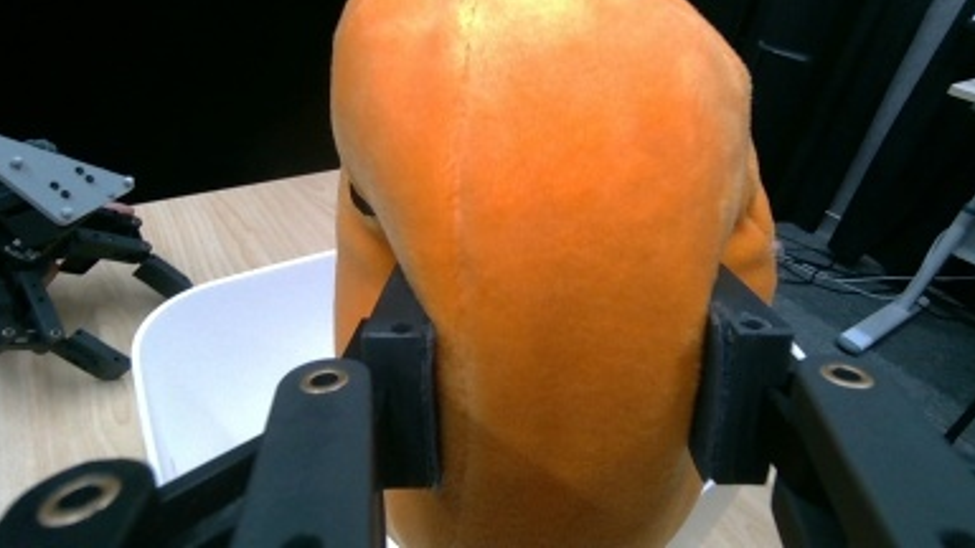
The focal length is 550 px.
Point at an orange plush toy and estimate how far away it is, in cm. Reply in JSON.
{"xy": [542, 87], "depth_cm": 6.8}
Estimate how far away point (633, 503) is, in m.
0.083
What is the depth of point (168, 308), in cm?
21.9
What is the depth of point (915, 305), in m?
1.672
